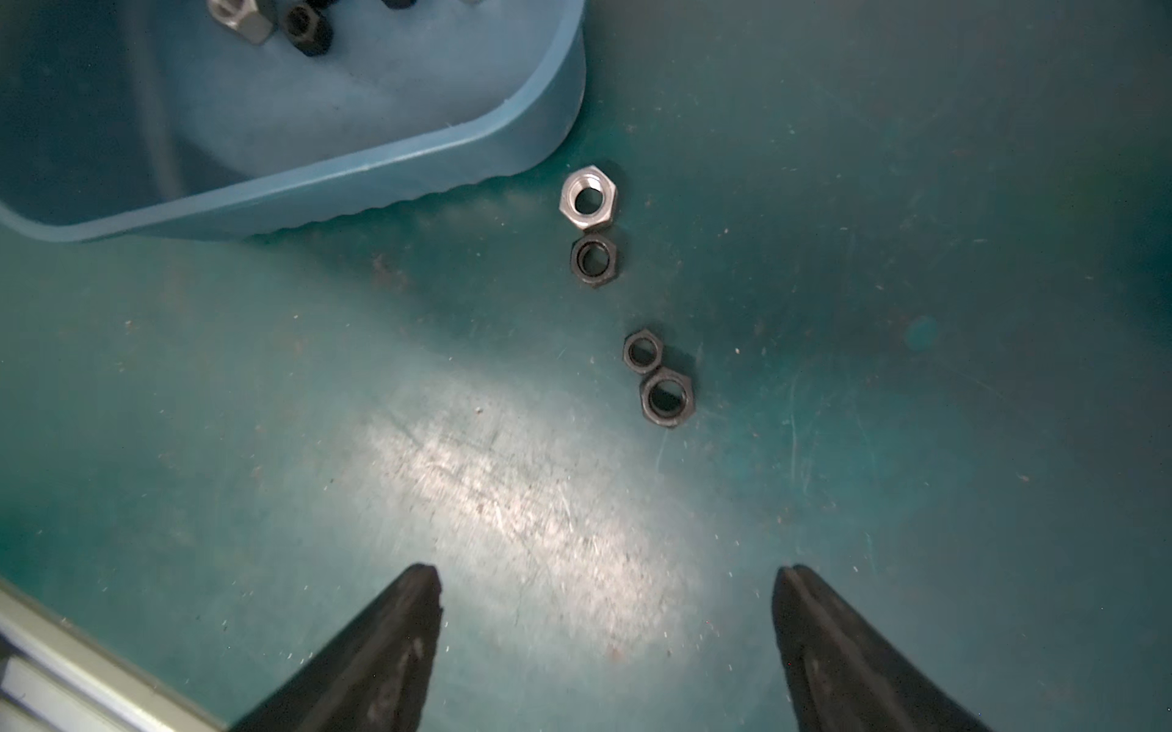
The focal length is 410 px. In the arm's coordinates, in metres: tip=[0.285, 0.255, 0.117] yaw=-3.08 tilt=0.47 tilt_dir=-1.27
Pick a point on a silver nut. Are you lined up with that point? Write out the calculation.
Silver nut: at (588, 179)
Spot straight below the gripper: (622, 469)
Error right in the image ≈ -0.016 m
Error up in the image ≈ 0.126 m
Image right, in the arm's axes = (cos(yaw), sin(yaw)) = (cos(-3.08), sin(-3.08)) = (-0.998, -0.062)
Image up, in the arm's axes = (-sin(yaw), cos(yaw)) = (0.062, -0.998)
Move = error right · image right + error up · image up = -0.016 · (-0.998, -0.062) + 0.126 · (0.062, -0.998) = (0.024, -0.125) m
New position = tip + move = (0.285, 0.255) + (0.024, -0.125) = (0.309, 0.130) m
Length of the move = √(0.024² + (-0.125)²) = 0.127 m
Lined up (within 0.02 m)? 0.127 ≥ 0.02, so no
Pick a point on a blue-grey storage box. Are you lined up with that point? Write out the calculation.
Blue-grey storage box: at (173, 130)
Spot straight below the gripper: (622, 469)
Error right in the image ≈ -0.231 m
Error up in the image ≈ 0.158 m
Image right, in the arm's axes = (cos(yaw), sin(yaw)) = (cos(-3.08), sin(-3.08)) = (-0.998, -0.062)
Image up, in the arm's axes = (-sin(yaw), cos(yaw)) = (0.062, -0.998)
Move = error right · image right + error up · image up = -0.231 · (-0.998, -0.062) + 0.158 · (0.062, -0.998) = (0.240, -0.143) m
New position = tip + move = (0.285, 0.255) + (0.240, -0.143) = (0.525, 0.112) m
Length of the move = √(0.240² + (-0.143)²) = 0.279 m
Lined up (within 0.02 m)? 0.279 ≥ 0.02, so no
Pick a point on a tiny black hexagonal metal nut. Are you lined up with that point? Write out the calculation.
Tiny black hexagonal metal nut: at (641, 346)
Spot straight below the gripper: (622, 469)
Error right in the image ≈ 0.008 m
Error up in the image ≈ 0.056 m
Image right, in the arm's axes = (cos(yaw), sin(yaw)) = (cos(-3.08), sin(-3.08)) = (-0.998, -0.062)
Image up, in the arm's axes = (-sin(yaw), cos(yaw)) = (0.062, -0.998)
Move = error right · image right + error up · image up = 0.008 · (-0.998, -0.062) + 0.056 · (0.062, -0.998) = (-0.005, -0.056) m
New position = tip + move = (0.285, 0.255) + (-0.005, -0.056) = (0.280, 0.199) m
Length of the move = √((-0.005)² + (-0.056)²) = 0.056 m
Lined up (within 0.02 m)? 0.056 ≥ 0.02, so no
